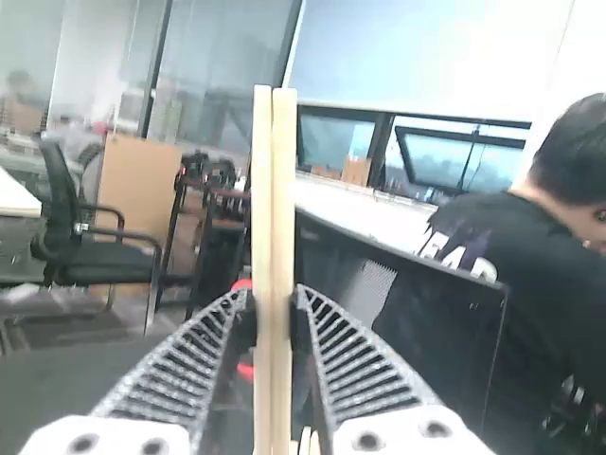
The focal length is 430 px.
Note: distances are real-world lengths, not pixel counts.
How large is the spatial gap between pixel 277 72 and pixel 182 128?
2.521 feet

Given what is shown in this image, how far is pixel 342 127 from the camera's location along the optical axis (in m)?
2.720

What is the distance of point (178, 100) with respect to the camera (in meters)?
2.511

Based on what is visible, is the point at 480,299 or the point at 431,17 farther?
the point at 431,17

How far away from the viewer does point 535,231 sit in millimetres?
584

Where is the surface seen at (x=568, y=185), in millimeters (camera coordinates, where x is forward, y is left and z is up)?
(602, -378, 50)

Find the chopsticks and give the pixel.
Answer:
(272, 190)

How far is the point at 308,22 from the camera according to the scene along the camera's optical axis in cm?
281.0

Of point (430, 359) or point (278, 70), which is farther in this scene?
point (278, 70)

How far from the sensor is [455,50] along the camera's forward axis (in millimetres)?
2210

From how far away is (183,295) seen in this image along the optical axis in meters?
1.809

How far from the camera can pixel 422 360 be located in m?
0.588

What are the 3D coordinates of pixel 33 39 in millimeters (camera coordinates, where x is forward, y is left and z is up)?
(2110, 1295, 892)

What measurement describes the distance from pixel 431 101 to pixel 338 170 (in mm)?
710

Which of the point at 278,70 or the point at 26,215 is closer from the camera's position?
the point at 26,215

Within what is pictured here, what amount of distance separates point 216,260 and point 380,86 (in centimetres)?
148.4

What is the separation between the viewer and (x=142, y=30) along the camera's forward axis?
237.8cm

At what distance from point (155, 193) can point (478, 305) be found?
5.005 ft
